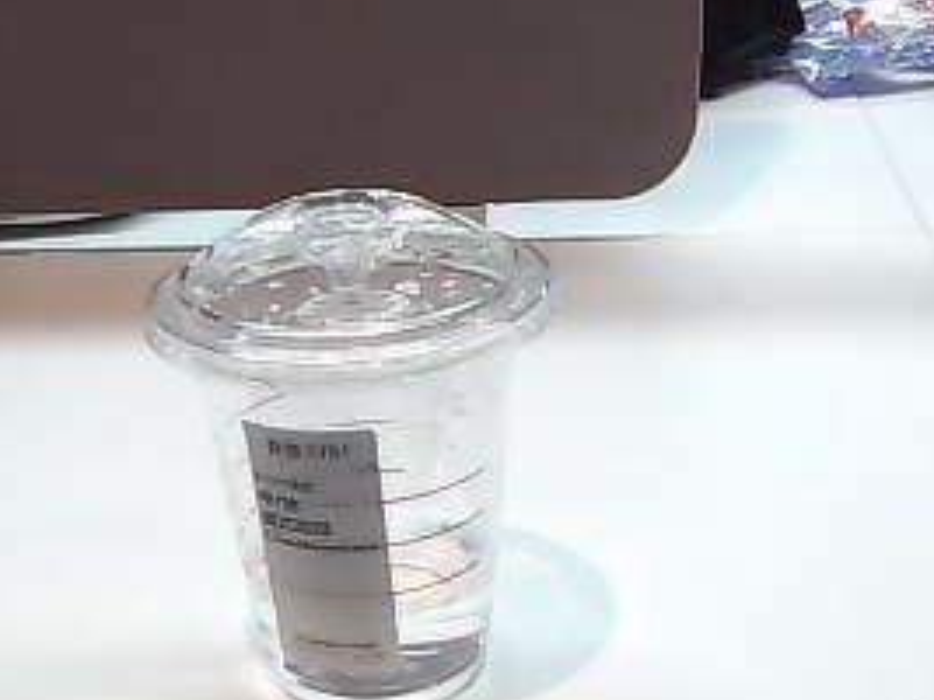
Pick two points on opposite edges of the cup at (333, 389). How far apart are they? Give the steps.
Physical size ≈ 12.4 cm
Opposite edges: (279, 679), (371, 191)
Apparent size = √((371 - 279)² + (679 - 191)²) = 497 px
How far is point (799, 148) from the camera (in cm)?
82.4
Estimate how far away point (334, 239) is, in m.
0.379
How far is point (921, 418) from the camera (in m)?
0.534
